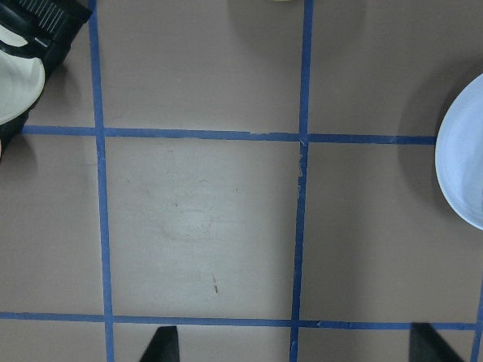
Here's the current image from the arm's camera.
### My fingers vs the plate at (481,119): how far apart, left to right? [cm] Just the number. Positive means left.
-24.1

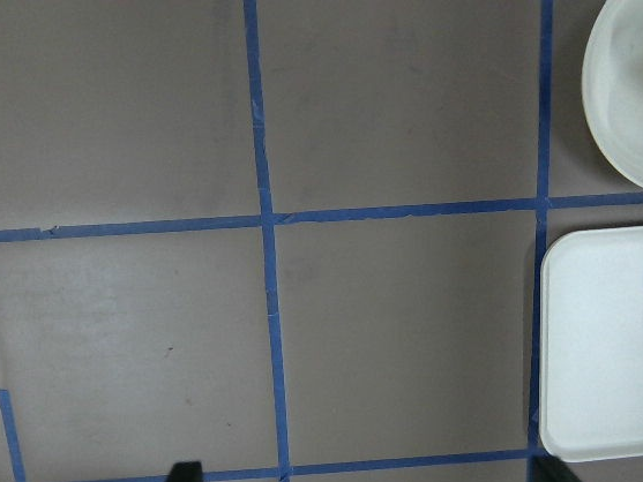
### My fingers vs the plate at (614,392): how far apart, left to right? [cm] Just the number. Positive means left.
-26.1

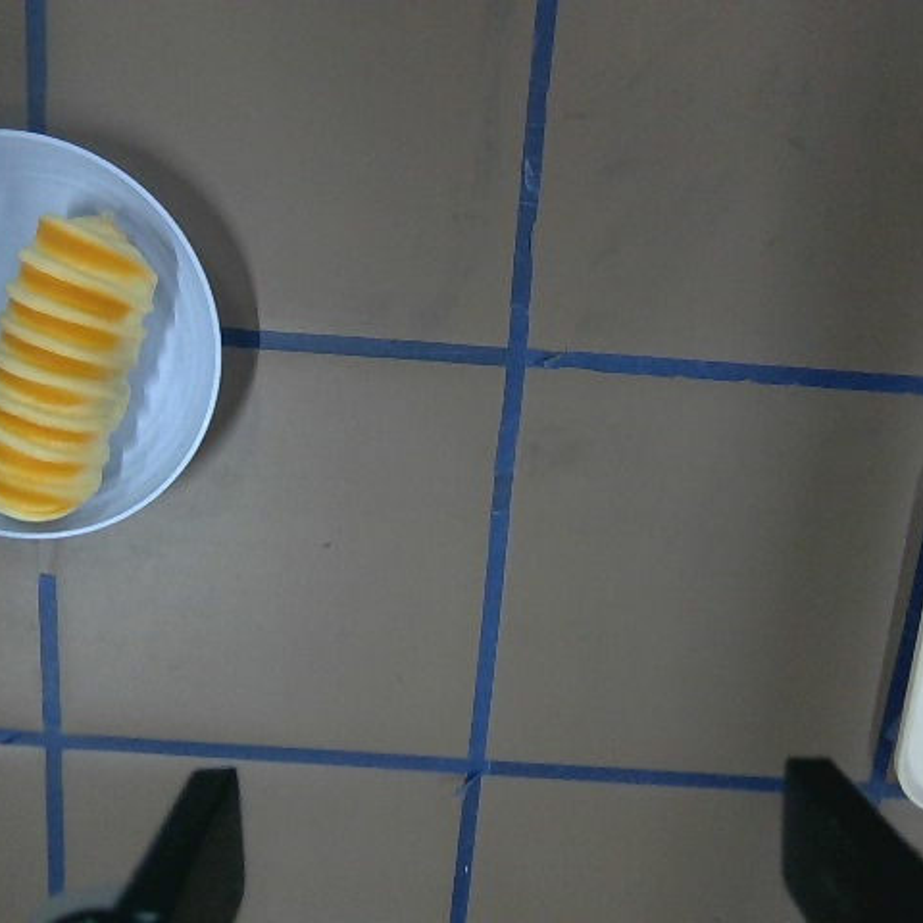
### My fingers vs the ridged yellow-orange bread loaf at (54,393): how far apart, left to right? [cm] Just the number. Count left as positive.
+19.6

